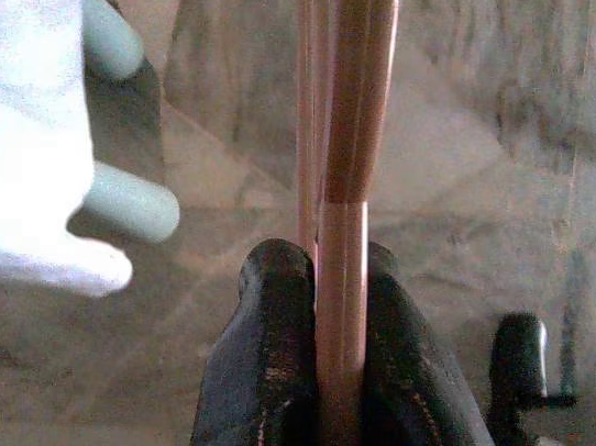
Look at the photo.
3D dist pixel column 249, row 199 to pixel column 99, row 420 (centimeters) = 37.1
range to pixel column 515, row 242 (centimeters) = 65.0
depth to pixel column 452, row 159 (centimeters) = 65.6
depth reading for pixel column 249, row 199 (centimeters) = 63.6
